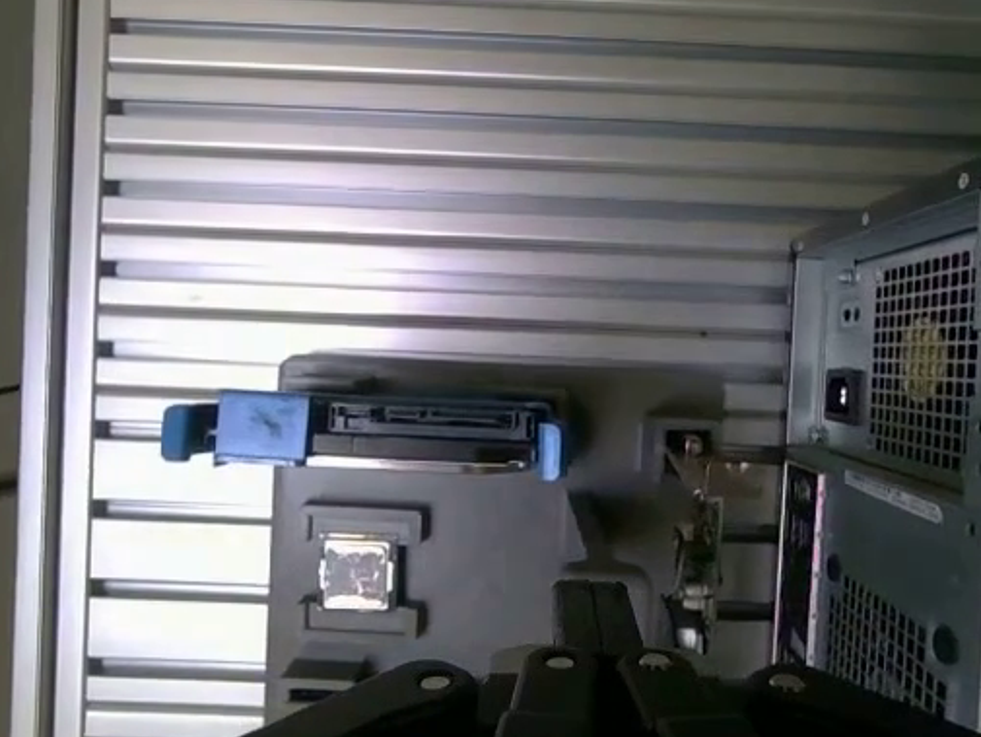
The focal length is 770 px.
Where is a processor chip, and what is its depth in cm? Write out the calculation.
Position in the image: (354, 568)
Endpoints: (319, 572), (393, 572)
Size in the image = 393 - 319 = 74 px
Actual size ≈ 3.5 cm
Distance from the camera = focal length × actual size / size in the image = 770 × 3.5 / 74 = 36.4 cm
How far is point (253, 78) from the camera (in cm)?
37.6
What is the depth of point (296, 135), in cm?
37.7
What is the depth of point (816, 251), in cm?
35.4
